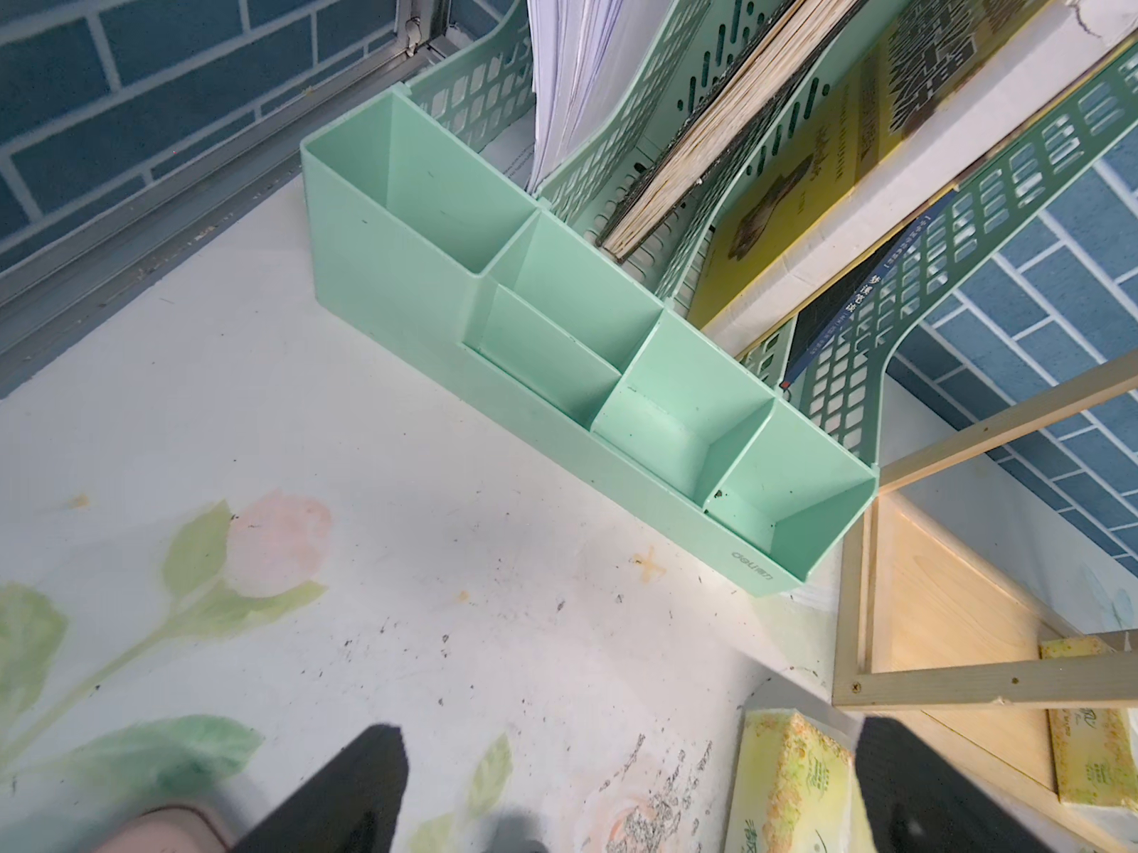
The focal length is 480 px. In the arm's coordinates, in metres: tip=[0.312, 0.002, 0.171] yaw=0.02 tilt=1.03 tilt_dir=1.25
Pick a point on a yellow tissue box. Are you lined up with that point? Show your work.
Yellow tissue box: at (1122, 771)
Spot straight below the gripper: (462, 723)
Error right in the image ≈ 0.438 m
Error up in the image ≈ -0.031 m
Image right, in the arm's axes = (cos(yaw), sin(yaw)) = (cos(0.02), sin(0.02)) = (1.000, 0.020)
Image up, in the arm's axes = (-sin(yaw), cos(yaw)) = (-0.020, 1.000)
Move = error right · image right + error up · image up = 0.438 · (1.000, 0.020) + (-0.031) · (-0.020, 1.000) = (0.439, -0.022) m
Goal = tip + move = (0.312, 0.002) + (0.439, -0.022) = (0.751, -0.020) m
Length of the move = √(0.439² + (-0.022)²) = 0.440 m
Lined up (within 0.02 m)? 0.440 ≥ 0.02, so no
